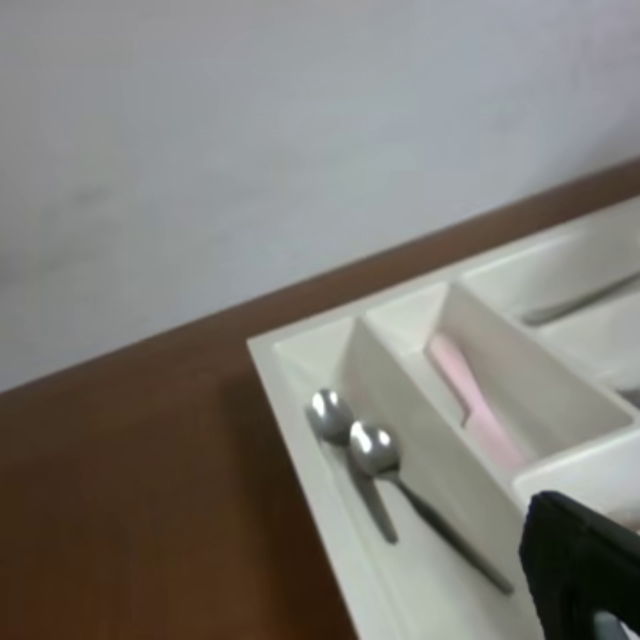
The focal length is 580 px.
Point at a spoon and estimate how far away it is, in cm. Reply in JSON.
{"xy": [377, 456], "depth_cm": 36.9}
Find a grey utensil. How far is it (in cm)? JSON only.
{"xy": [329, 411], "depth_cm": 41.5}
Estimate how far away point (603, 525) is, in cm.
7.8
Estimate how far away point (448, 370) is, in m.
0.437
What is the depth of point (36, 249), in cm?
58.6
